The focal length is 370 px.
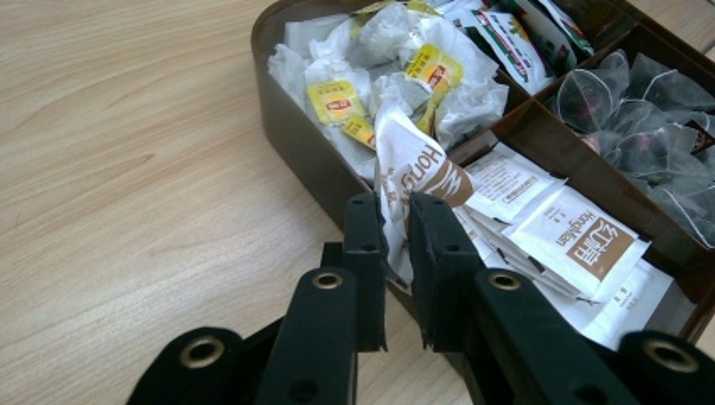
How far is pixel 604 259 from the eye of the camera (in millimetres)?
183

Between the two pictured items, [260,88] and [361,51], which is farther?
[361,51]

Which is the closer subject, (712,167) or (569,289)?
(569,289)

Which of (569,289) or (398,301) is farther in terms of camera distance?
(398,301)

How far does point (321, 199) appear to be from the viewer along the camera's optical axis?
0.692ft

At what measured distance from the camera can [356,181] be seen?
160 millimetres

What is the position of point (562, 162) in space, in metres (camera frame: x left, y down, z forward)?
(-0.124, -0.024, 0.220)

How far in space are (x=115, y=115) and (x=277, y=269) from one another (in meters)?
0.142

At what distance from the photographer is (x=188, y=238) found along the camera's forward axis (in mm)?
197

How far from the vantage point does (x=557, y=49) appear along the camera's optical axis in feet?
0.836

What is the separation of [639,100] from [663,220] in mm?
94

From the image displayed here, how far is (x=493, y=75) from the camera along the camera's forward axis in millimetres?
218

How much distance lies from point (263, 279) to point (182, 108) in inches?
4.93

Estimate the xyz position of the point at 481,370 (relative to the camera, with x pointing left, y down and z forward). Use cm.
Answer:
(-2.4, 3.2, 6.9)

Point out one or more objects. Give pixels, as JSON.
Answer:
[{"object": "sachet", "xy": [413, 166]}]

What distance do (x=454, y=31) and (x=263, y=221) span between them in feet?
0.532

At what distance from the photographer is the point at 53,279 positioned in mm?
178

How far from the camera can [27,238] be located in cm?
18.5
